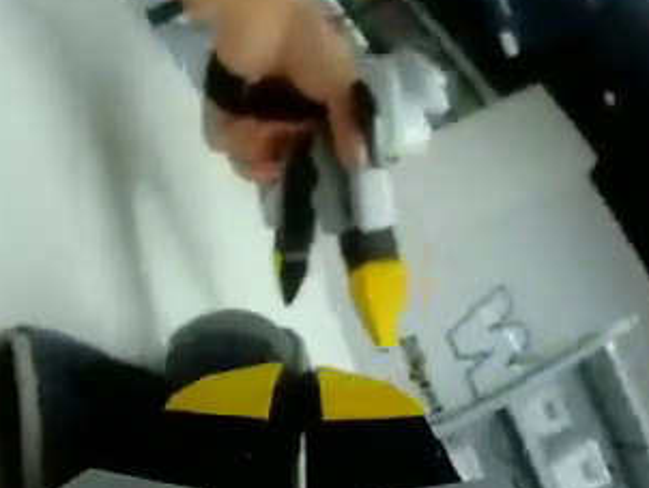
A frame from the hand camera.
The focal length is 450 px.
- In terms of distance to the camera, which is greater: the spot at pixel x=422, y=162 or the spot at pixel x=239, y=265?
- The spot at pixel x=422, y=162.
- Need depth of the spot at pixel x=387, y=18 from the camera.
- 4.12 m.
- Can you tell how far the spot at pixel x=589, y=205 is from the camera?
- 2.68 m.
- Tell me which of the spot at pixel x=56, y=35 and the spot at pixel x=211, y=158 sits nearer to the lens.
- The spot at pixel x=56, y=35.
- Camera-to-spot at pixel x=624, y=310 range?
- 2.49 m.
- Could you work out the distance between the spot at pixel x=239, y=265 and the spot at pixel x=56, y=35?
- 0.30 m.
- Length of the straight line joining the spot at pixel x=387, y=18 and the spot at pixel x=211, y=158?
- 4.22 m.
